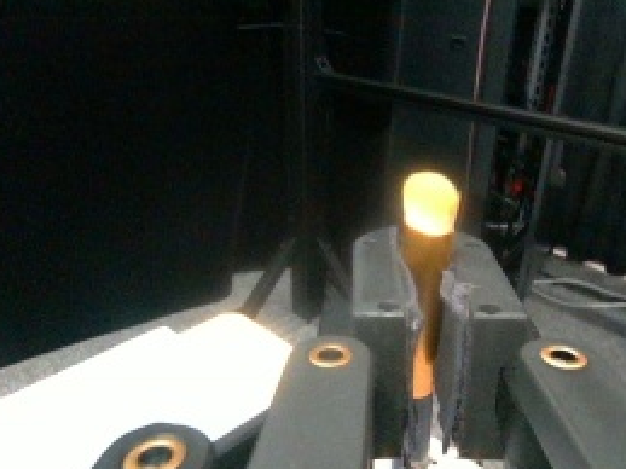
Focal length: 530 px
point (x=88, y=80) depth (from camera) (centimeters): 115.8
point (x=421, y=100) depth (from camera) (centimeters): 114.7
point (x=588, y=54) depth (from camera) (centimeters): 174.7
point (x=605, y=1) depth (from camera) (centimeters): 165.9
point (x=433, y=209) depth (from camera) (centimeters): 8.9
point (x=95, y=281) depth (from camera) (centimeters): 133.8
